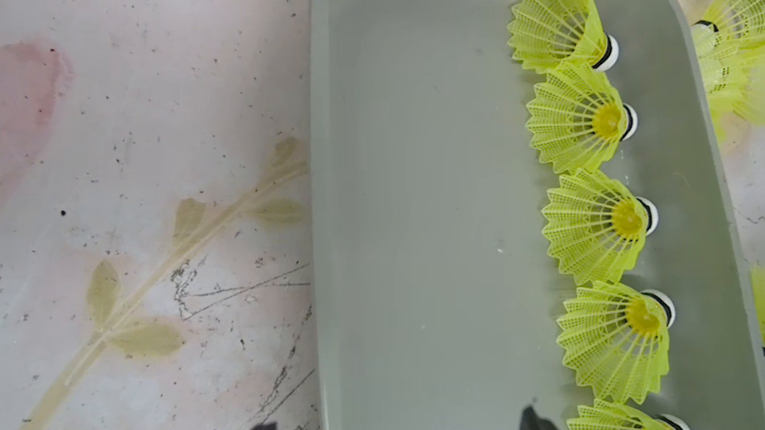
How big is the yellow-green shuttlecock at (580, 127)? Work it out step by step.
Real size ≈ 6.2 cm
Edge pixels: (541, 81), (607, 159)
Size in pixels = √((607 − 541)² + (159 − 81)²) = 102 px
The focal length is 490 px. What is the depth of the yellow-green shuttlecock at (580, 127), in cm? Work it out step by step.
Depth = focal length × real size / size in pixels = 490 × 6.2 / 102 = 29.8 cm
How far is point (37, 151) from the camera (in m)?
0.215
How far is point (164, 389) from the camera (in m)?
0.214
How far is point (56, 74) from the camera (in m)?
0.224
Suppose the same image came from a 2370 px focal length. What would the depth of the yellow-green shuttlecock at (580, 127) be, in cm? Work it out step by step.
Depth = focal length × real size / size in pixels = 2370 × 6.2 / 102 = 144.1 cm
